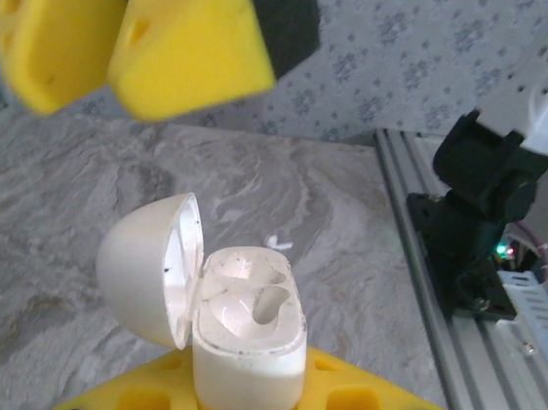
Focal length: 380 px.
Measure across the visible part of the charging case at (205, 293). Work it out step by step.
True size ≈ 4.6 cm
Edge pixels: (136, 209), (296, 404)
Size in the image = √((296 - 136)² + (404 - 209)²) = 252 px
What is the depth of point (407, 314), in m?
0.369
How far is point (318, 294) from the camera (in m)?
0.382
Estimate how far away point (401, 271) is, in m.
0.414
